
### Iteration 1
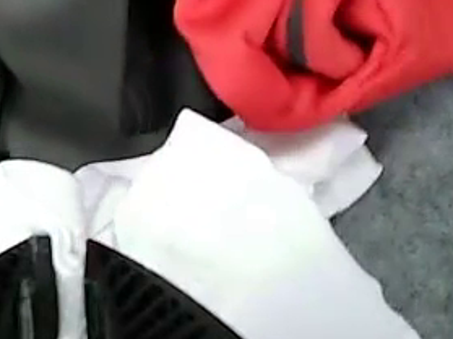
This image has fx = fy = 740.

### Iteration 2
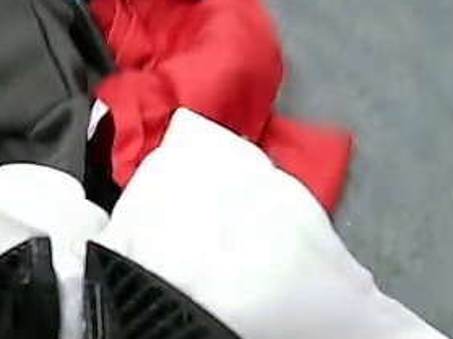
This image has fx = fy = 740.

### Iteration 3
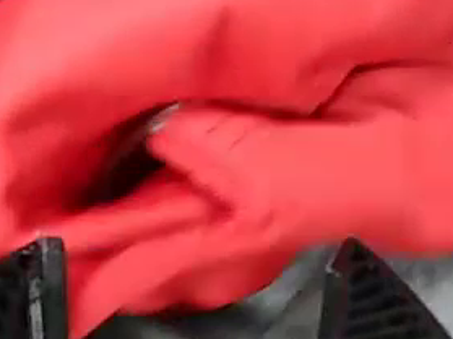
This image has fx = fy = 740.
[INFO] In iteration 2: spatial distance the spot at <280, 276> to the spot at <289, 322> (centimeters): 1
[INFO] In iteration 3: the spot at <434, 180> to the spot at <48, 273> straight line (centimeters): 9
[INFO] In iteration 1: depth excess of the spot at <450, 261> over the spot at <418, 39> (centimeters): 9
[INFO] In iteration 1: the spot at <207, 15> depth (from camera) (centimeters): 16
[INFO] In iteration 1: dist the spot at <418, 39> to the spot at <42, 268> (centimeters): 11
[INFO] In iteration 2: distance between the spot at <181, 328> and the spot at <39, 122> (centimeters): 25
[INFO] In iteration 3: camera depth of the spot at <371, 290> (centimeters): 12
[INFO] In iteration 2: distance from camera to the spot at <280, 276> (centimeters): 18
